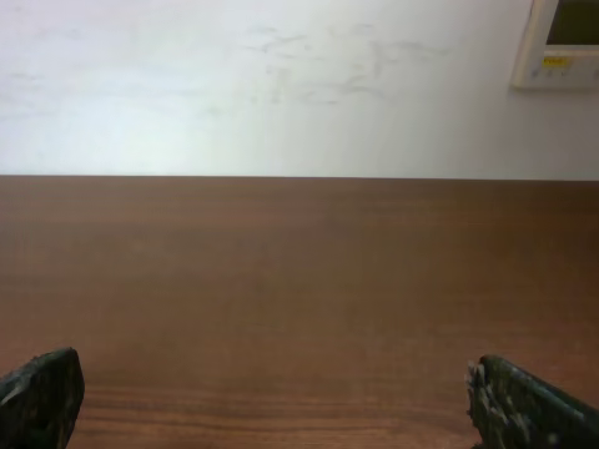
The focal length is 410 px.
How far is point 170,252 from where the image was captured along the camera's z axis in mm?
436

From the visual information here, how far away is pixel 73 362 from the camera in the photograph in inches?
3.49

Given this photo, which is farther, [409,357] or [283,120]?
[283,120]

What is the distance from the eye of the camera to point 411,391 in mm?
295

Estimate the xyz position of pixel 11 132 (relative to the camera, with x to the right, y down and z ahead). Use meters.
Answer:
(-0.425, -0.136, 0.575)

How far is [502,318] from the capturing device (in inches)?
14.41

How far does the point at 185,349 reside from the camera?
318 mm

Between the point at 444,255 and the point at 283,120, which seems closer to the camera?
the point at 444,255

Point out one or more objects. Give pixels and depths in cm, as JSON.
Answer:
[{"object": "pale wall panel", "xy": [584, 45], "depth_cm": 54.4}]

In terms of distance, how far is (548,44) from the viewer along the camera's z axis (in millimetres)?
541

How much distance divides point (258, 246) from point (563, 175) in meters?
0.512

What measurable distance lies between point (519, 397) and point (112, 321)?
0.336m

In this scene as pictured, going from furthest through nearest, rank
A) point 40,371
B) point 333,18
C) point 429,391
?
1. point 333,18
2. point 429,391
3. point 40,371

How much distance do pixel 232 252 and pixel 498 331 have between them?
266 millimetres

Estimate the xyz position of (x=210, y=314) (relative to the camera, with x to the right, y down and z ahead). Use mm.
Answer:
(-79, 80, 354)

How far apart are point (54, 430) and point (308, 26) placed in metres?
0.542

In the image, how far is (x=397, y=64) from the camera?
556 millimetres

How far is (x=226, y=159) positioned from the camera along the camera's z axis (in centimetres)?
61.2
